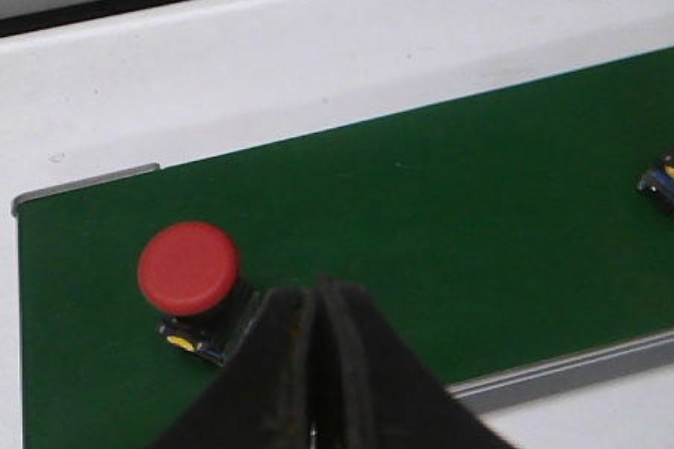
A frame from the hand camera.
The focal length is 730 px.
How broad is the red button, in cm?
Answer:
4.1 cm
